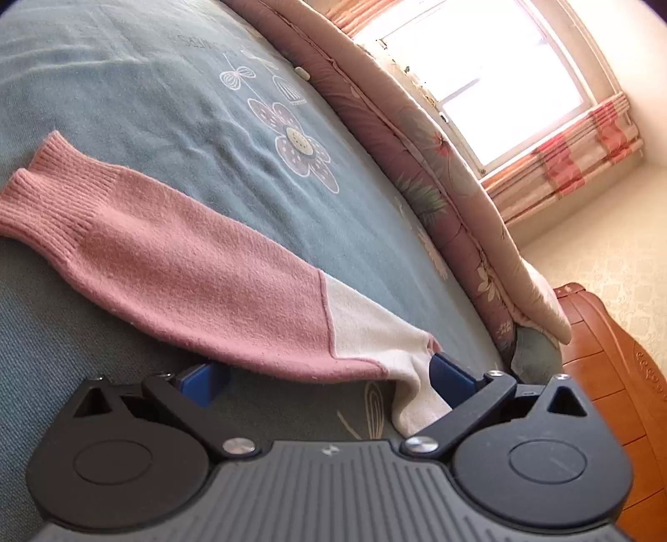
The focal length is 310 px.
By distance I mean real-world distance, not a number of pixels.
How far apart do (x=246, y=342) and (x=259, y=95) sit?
0.384 meters

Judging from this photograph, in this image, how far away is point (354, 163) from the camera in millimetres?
570

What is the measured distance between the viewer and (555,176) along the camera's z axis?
6.294 ft

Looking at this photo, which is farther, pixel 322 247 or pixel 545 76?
pixel 545 76

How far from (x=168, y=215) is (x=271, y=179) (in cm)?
16.4

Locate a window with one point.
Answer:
(492, 84)

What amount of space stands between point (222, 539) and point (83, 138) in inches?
8.07

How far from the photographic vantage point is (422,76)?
2001mm

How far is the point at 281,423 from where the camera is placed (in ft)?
0.503

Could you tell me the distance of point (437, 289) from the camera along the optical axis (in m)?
0.594

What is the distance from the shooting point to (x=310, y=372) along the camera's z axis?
0.160m

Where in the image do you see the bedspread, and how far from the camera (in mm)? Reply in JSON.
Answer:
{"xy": [167, 104], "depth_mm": 205}

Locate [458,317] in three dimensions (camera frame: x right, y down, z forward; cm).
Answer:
(28.4, 7.9, 64.6)

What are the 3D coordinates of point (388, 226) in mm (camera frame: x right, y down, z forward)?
(98, -93, 515)

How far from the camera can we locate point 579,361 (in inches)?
41.56

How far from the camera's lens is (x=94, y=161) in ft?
0.370

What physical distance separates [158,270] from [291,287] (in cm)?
9.8

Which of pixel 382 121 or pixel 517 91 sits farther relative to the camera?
pixel 517 91

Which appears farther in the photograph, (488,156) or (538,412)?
(488,156)
